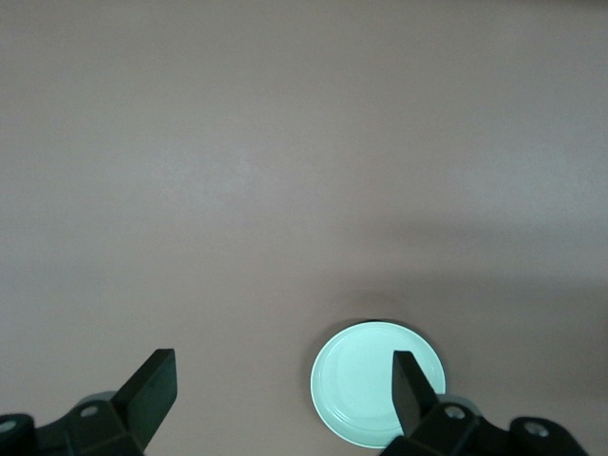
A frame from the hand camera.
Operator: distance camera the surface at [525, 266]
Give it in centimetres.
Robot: The surface at [525, 266] sits about 52.4 cm away.
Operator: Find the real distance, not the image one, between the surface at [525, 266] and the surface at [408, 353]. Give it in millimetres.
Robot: About 475 mm.
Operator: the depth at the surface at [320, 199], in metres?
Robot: I'd say 0.525 m.
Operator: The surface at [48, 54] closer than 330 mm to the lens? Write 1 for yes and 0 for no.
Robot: 0
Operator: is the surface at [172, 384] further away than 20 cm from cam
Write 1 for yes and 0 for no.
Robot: 0
